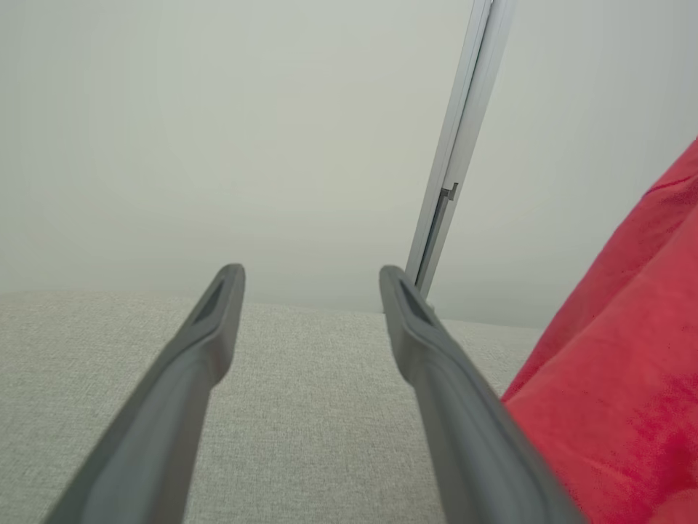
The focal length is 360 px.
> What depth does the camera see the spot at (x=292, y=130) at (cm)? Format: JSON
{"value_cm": 62.1}
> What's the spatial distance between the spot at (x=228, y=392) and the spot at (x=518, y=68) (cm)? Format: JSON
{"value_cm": 67.9}
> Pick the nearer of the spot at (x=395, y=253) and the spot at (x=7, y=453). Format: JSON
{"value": "spot at (x=7, y=453)"}
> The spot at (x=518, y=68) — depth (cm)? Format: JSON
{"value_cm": 61.9}
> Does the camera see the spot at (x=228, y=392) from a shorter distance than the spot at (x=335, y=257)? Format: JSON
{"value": true}
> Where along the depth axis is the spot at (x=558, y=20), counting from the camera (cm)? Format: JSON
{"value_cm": 59.3}
